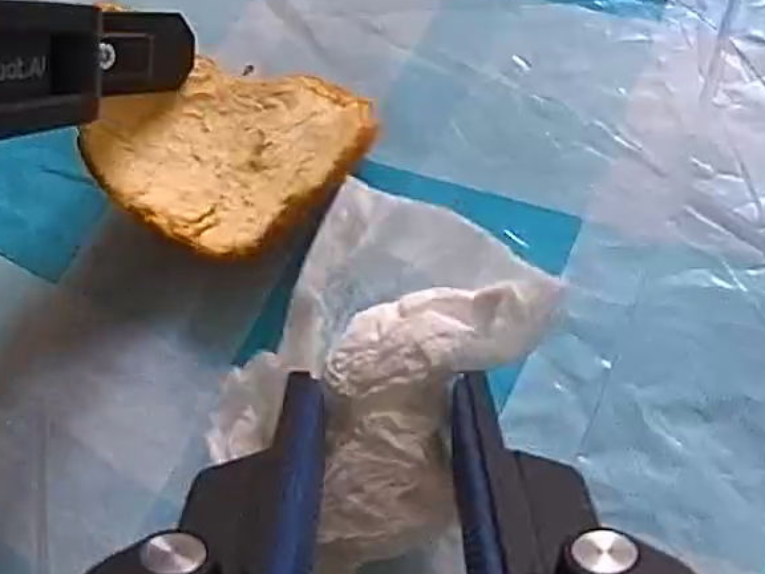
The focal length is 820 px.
Operator: Judging by the image, how wide do you think the bread is?
A: 1.3 in
B: 4.3 in
C: 2.9 in
D: 1.9 in
Robot: D: 1.9 in
Operator: Compute the depth of the bread in camera coordinates.
A: 4.3 in
B: 11.0 in
C: 6.9 in
Robot: C: 6.9 in
Operator: What's the range from the camera to the crumpled white tissue?
A: 3.2 in
B: 4.7 in
Robot: B: 4.7 in
